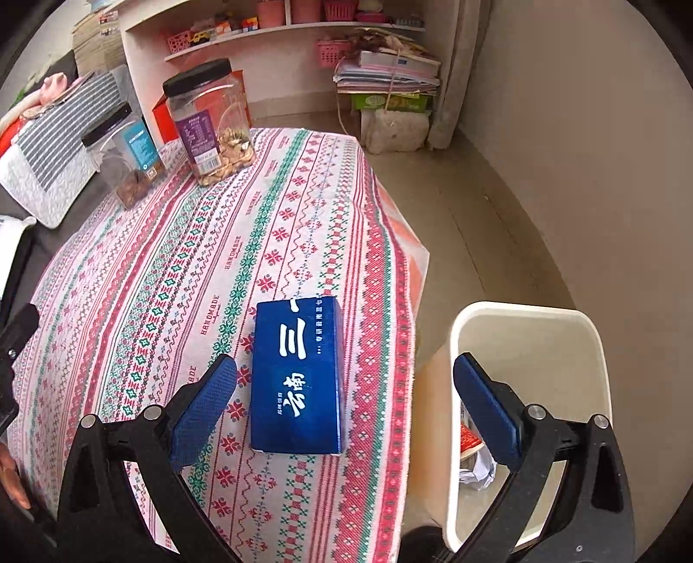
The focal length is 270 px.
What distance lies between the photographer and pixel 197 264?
25.5 cm

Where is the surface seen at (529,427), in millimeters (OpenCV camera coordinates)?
(54, 43, 57)

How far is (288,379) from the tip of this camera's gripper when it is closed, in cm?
5.2

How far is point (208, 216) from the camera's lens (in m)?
0.289

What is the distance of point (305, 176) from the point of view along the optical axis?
12.37 inches

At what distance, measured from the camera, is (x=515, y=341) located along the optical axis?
0.821 ft

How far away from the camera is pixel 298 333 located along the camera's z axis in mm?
172

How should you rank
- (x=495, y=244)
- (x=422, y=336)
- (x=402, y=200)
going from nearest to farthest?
1. (x=422, y=336)
2. (x=495, y=244)
3. (x=402, y=200)

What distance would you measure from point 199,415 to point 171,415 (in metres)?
0.012

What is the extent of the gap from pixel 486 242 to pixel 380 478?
629 mm

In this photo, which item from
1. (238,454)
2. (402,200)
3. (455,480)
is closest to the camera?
(455,480)

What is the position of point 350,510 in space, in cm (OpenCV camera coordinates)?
(0.2, 16.2, 13.8)

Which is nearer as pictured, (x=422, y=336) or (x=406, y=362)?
(x=406, y=362)

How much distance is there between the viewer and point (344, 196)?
0.300 m

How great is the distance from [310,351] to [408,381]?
8.6 cm

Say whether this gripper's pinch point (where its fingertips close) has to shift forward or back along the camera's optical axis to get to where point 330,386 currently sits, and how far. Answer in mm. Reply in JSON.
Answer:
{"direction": "forward", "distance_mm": 25}

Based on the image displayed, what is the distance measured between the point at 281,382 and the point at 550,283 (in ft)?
2.055

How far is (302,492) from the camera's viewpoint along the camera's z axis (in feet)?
0.484

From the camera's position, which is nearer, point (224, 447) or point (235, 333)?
point (224, 447)

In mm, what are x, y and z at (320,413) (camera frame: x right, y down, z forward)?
(-16, 78, 145)

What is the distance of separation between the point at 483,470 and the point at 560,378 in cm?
16.0

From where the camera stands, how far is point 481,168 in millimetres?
719

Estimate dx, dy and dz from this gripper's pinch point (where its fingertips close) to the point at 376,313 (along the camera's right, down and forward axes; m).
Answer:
(0.024, -0.011, 0.096)

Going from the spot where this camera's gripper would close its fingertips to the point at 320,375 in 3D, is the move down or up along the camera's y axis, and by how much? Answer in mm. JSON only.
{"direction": "down", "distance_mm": 21}

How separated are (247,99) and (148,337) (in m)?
1.164

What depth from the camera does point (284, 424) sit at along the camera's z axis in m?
0.141

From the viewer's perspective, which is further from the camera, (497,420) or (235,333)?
(235,333)
